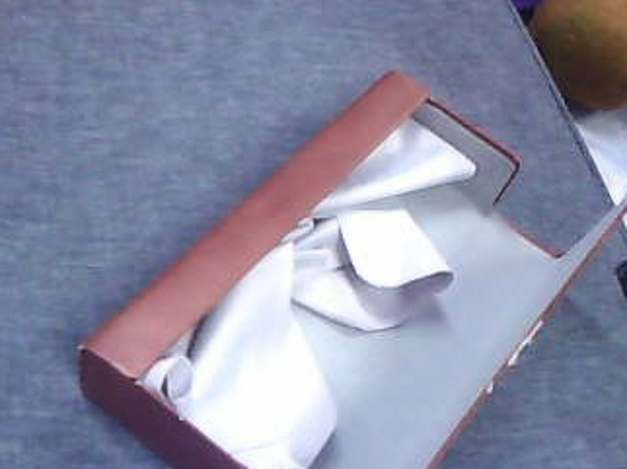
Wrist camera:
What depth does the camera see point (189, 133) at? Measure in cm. 33.2 cm.
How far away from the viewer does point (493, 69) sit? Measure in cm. Close to 41.0 cm.
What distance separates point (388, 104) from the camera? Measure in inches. About 12.6 in.
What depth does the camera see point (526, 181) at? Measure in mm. The depth is 369 mm.
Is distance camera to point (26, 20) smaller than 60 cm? yes
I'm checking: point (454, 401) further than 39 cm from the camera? no
